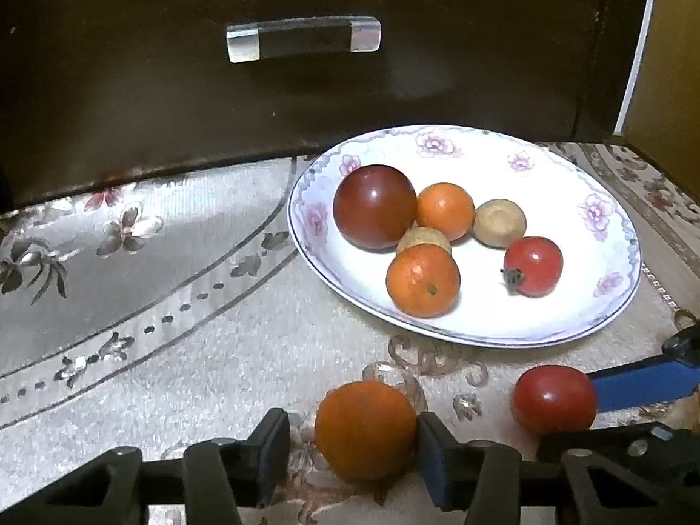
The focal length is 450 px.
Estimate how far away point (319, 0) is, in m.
0.22
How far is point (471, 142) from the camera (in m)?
0.27
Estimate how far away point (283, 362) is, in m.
0.19
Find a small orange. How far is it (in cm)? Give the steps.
Position in the image: (423, 279)
Opposite edges: (407, 249), (440, 314)
Size in the image = √((440 - 407)² + (314 - 249)²) = 73 px
Real size ≈ 3.0 cm
Depth = focal length · real size / size in the image = 450 · 3.0 / 73 = 18.5 cm
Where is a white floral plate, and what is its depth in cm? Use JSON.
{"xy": [568, 208], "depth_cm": 23.9}
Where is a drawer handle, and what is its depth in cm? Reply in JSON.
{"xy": [322, 33], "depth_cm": 21.9}
